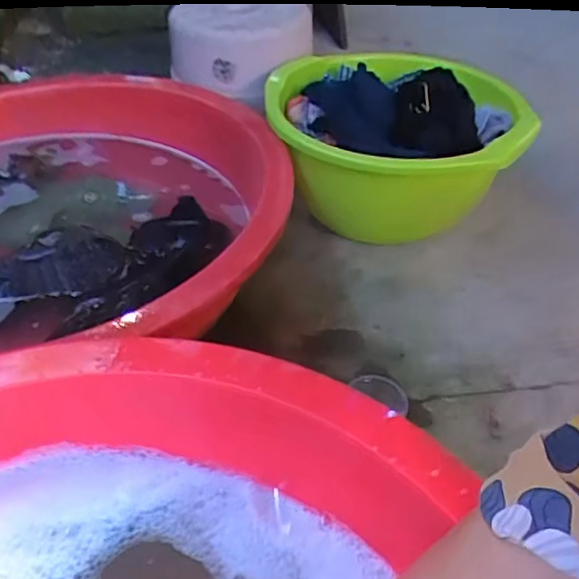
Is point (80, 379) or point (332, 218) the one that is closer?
point (80, 379)

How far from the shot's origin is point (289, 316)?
79.8 centimetres

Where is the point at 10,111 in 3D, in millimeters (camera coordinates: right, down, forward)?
(-488, -312, 1005)

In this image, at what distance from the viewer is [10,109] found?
3.297 feet

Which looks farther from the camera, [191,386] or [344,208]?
[344,208]

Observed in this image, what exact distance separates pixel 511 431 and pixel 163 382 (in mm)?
413

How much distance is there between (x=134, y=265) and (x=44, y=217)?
0.186 m

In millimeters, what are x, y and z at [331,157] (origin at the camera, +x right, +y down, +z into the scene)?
(54, -171, 739)

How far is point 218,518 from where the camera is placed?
1.663ft

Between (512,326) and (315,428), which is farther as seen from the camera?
(512,326)

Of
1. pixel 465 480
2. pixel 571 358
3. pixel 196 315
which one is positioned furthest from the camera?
pixel 571 358

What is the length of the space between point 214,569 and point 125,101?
747 millimetres

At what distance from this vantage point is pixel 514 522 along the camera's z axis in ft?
1.002

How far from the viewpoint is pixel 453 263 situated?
87.4 cm

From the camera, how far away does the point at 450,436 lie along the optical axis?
26.12 inches

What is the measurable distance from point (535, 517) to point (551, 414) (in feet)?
1.400

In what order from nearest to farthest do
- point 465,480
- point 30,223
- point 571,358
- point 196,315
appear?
point 465,480, point 196,315, point 571,358, point 30,223

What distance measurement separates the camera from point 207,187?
0.943 m

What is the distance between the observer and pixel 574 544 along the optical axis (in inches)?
11.36

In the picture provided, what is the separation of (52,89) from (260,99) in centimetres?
36.1

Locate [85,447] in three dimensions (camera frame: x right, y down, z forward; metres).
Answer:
(-0.191, 0.147, 0.535)

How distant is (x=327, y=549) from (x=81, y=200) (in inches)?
24.68

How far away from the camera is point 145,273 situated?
0.747 m
